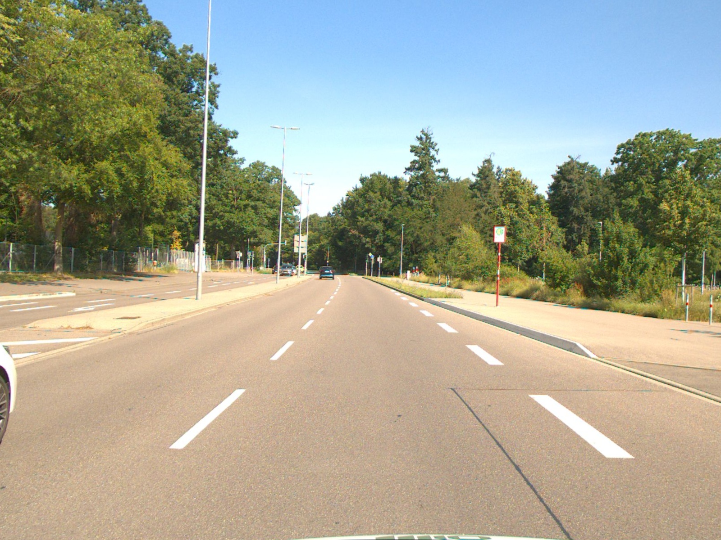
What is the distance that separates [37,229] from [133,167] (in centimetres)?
1348

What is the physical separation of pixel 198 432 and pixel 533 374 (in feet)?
19.5

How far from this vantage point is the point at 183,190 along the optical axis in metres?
51.3

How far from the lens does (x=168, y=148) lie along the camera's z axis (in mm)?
57394

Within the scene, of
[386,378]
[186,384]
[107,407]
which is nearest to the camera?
[107,407]

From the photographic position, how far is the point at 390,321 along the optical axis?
69.3ft

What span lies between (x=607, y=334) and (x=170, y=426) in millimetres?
12475

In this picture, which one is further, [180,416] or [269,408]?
[269,408]

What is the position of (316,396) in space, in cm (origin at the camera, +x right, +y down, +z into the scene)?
(-53, 146, 883)

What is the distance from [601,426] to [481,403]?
1486 millimetres

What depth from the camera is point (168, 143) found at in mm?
57037

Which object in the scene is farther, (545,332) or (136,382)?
(545,332)

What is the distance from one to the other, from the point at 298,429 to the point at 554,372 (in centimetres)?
554

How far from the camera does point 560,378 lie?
10613mm

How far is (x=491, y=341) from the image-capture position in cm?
1582

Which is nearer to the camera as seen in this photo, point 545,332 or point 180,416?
point 180,416

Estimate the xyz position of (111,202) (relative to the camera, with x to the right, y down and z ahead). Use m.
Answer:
(-16.41, -4.27, 48.93)

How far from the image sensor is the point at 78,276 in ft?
176

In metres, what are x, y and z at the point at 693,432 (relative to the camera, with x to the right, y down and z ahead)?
(3.30, 1.54, 7.08)

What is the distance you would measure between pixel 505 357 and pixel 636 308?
58.7 feet

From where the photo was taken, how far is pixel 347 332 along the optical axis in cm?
1745

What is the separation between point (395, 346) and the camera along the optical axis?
14.5m

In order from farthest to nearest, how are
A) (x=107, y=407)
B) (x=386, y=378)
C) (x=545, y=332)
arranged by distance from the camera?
(x=545, y=332), (x=386, y=378), (x=107, y=407)
